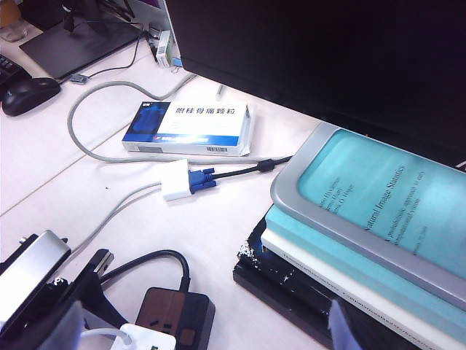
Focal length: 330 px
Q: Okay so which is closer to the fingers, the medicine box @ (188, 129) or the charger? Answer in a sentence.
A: The answer is the charger.
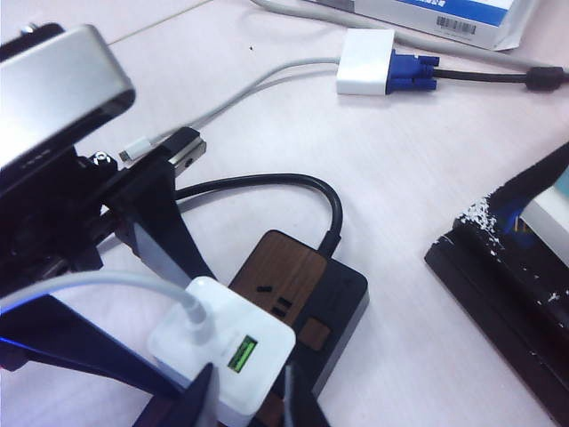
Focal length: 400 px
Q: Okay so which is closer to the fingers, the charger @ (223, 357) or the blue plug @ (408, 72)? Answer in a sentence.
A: The answer is the charger.
